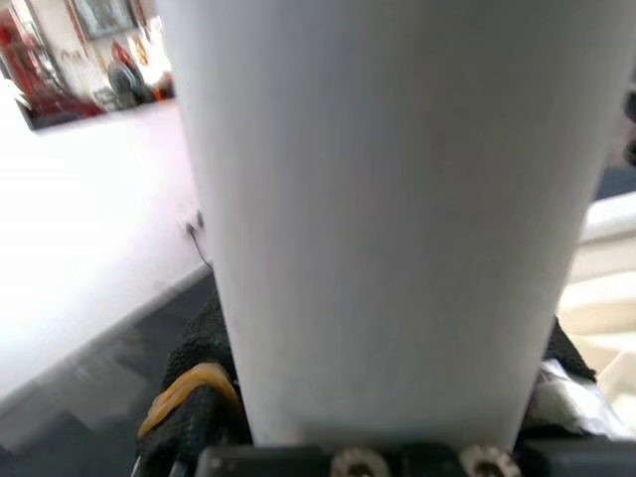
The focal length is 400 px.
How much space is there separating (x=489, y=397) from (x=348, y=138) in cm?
4.5

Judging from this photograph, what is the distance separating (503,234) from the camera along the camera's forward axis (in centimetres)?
4.8

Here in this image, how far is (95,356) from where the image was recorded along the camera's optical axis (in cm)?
41.9

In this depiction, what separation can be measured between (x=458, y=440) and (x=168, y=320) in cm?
44.8

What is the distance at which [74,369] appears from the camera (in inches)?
15.91

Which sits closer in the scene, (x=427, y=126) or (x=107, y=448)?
(x=427, y=126)

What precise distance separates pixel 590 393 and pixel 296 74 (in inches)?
2.75

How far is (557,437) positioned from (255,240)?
0.185ft

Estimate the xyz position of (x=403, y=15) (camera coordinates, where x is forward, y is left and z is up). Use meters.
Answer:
(0.039, -0.009, 0.022)

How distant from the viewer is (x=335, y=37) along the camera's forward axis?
0.040 metres

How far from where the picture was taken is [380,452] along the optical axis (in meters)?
0.061

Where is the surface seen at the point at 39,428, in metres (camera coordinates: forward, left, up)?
(0.337, 0.232, -0.160)

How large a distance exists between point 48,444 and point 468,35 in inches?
16.02

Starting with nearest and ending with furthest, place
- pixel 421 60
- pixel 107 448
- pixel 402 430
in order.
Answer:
1. pixel 421 60
2. pixel 402 430
3. pixel 107 448

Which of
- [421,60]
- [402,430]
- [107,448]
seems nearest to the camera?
[421,60]

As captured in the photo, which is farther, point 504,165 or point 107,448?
point 107,448

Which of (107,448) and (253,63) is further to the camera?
(107,448)

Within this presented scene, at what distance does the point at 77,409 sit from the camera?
1.154 ft

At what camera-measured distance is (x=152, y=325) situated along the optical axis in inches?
18.04

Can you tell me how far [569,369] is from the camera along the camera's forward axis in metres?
0.070

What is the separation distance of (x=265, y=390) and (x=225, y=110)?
0.143 ft

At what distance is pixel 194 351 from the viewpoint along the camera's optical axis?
0.072 m

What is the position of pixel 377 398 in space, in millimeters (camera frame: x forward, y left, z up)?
(59, -9, -24)
